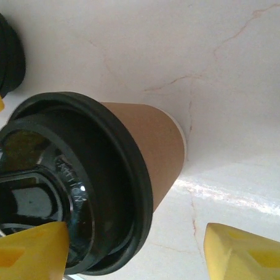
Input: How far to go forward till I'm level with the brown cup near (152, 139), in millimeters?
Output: Roughly 42 mm.
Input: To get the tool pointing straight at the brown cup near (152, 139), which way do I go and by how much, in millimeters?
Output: Right 8 mm; up 21 mm.
